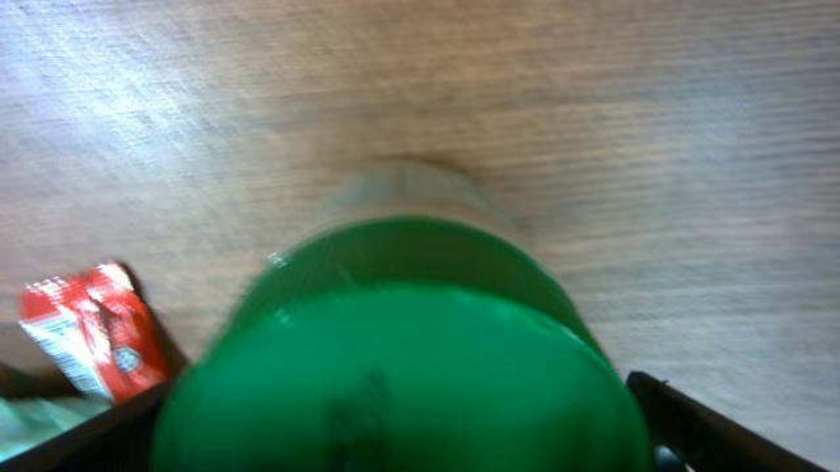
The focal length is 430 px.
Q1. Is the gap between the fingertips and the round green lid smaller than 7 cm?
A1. Yes

